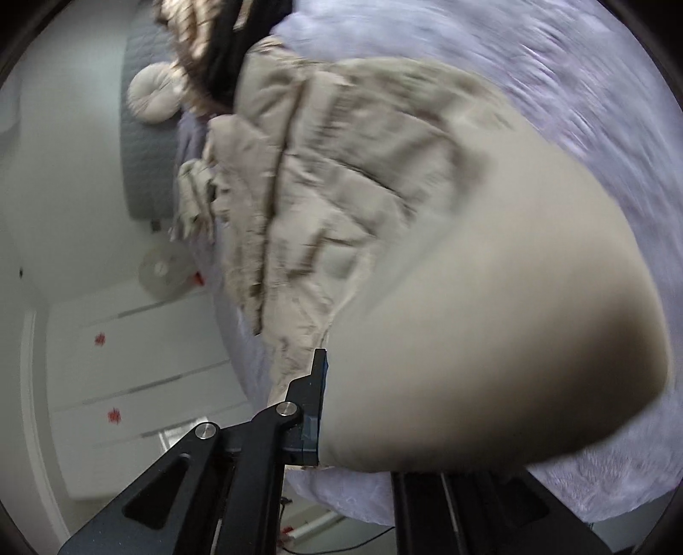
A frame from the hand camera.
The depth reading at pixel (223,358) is 184.7 centimeters.
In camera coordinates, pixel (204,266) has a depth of 123.8 centimeters.
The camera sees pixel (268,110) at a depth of 21.5 centimeters.
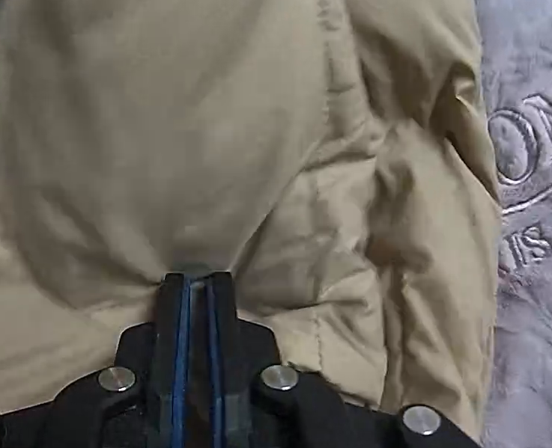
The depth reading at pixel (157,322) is 9.5 centimeters.
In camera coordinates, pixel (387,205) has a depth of 12.7 centimeters.
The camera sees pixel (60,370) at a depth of 11.2 centimeters.
